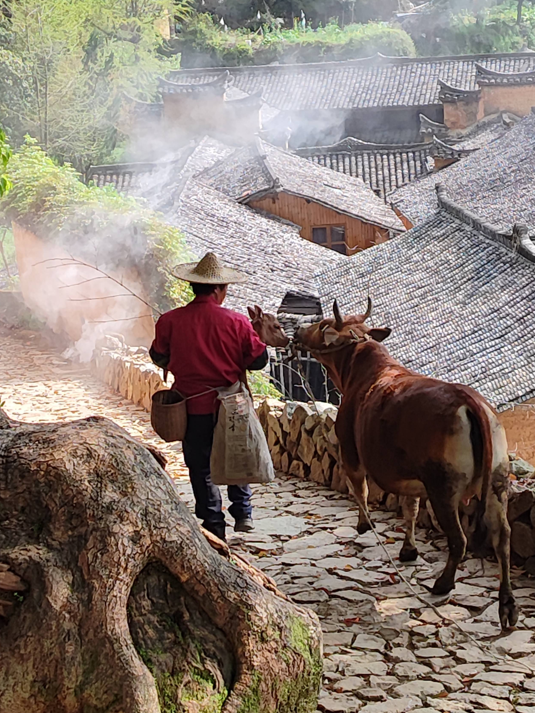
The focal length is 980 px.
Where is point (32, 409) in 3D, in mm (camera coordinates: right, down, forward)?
(-3215, 730, 13497)

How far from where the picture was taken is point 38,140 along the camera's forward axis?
31227 mm

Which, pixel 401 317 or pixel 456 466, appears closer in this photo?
pixel 456 466

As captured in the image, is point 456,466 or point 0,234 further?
point 0,234

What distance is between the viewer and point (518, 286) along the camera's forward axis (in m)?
15.7

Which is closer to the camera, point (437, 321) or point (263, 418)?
point (263, 418)

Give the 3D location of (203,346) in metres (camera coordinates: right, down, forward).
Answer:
(-0.39, -0.06, 6.01)

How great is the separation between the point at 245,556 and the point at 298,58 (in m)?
49.0

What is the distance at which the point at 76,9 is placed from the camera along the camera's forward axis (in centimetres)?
4017

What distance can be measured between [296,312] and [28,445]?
53.0ft

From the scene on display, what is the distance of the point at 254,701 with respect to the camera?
3.33 m

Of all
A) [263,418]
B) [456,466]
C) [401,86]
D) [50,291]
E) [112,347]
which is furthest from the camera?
[401,86]

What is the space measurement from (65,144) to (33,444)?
30.9 meters

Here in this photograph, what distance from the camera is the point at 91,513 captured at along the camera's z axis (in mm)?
3234

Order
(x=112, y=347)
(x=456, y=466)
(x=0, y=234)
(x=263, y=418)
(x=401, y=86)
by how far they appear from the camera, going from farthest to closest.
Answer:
1. (x=401, y=86)
2. (x=0, y=234)
3. (x=112, y=347)
4. (x=263, y=418)
5. (x=456, y=466)

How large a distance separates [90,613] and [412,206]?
27.7 metres

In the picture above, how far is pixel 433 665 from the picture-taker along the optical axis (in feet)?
16.8

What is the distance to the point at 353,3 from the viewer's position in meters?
59.4

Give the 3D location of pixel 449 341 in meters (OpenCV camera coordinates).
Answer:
(2.84, -0.23, 15.30)

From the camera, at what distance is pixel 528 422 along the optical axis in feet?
42.3

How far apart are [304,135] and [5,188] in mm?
36711

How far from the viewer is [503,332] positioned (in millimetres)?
14559

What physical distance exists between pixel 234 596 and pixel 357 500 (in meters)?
3.42
